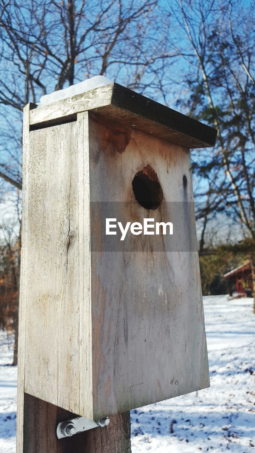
> How wide should I open the fingers to get around the wooden birdhouse, in centimeters? Answer in JSON.
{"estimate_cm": 15.7}
> What's the end-to-end length of the birdhouse side panel seen at 58,269, in centimeters? Answer in JSON.
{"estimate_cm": 25.4}
> Can you estimate how long the slanted wooden roof is, in centimeters? Answer in JSON.
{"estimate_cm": 17.0}
> How much distance separates the camera from the wooden birdhouse, in centimeters? Answer in JSON.
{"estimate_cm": 48.4}
> Length of the wooden birdhouse (longest side), in centimeters? Answer in JSON.
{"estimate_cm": 30.2}
> How far away does the birdhouse side panel seen at 58,269 sit from the point where this was shot, in centimeters? Answer in JSON.
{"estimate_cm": 51.2}
